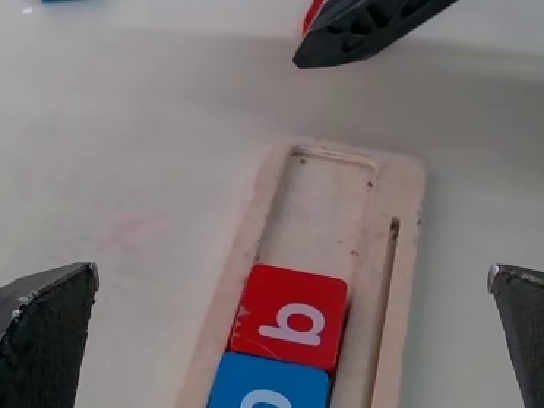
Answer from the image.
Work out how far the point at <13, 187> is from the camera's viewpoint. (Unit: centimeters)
roughly 21.1 cm

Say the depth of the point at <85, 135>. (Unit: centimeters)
roughly 23.0 cm

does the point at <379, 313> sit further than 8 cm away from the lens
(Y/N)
Y

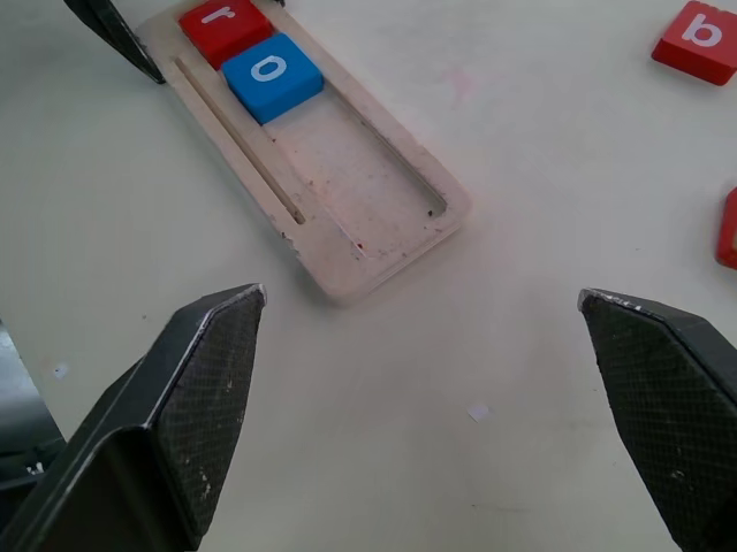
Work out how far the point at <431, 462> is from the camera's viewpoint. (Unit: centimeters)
roughly 12.3 cm

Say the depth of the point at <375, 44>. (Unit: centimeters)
roughly 19.9 cm

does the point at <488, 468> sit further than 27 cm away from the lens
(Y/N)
N

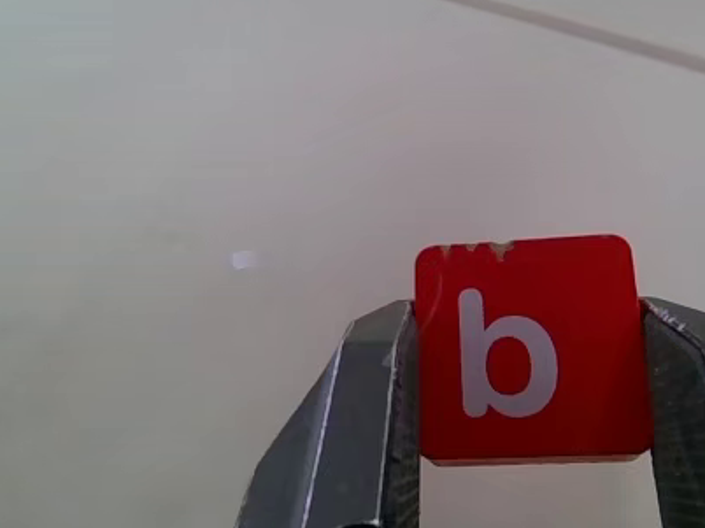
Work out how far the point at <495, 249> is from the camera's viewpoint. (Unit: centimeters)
roughly 9.9 cm

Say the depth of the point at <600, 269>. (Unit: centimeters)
roughly 9.5 cm

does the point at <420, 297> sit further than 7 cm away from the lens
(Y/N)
Y

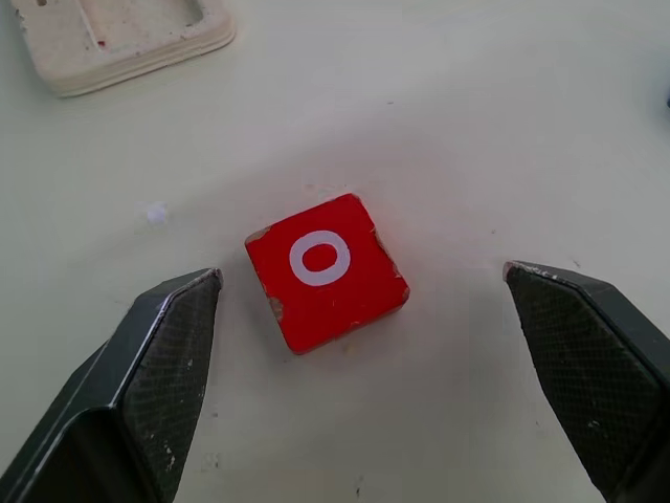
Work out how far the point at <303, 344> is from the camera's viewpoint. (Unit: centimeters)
roughly 9.3 cm

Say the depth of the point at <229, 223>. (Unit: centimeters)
roughly 11.3 cm

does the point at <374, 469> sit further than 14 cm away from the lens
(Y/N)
N

